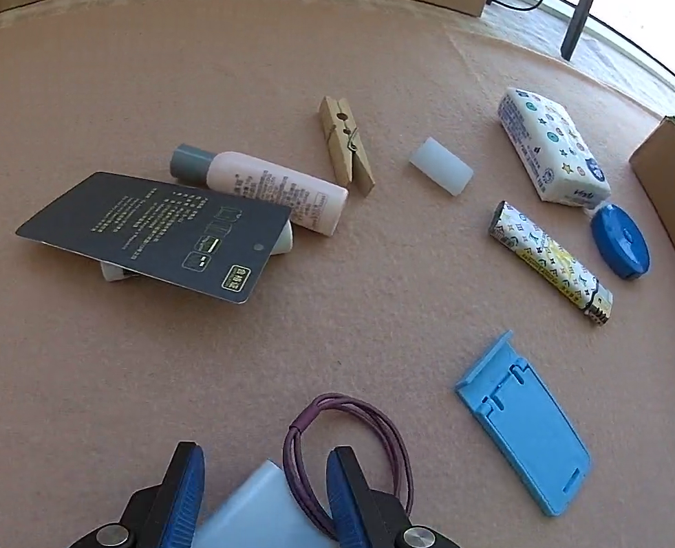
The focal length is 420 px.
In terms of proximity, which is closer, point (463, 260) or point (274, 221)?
point (274, 221)

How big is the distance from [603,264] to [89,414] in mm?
273

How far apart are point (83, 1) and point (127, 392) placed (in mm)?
314

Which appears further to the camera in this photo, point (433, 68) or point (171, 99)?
point (433, 68)

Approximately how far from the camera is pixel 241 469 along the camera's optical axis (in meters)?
0.124

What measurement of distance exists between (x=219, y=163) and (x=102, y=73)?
11.9 centimetres

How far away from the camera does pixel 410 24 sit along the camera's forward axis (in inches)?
11.85

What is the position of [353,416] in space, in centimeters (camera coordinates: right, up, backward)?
(0.6, -4.9, -14.2)

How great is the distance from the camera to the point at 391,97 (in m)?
0.236

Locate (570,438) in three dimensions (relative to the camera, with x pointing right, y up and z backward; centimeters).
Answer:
(10.7, -6.6, -15.8)

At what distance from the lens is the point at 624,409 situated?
18.0 centimetres

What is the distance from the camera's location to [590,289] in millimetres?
194

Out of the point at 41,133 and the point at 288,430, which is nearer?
the point at 288,430

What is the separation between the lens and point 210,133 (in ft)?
0.619

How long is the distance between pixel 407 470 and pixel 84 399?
4.58 inches

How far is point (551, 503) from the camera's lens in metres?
0.142

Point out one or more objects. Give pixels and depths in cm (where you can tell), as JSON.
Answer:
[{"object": "purple hair tie", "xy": [294, 456]}, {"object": "blue phone stand", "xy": [527, 425], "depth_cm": 15.5}]

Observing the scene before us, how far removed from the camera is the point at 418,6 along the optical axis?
1.086 feet
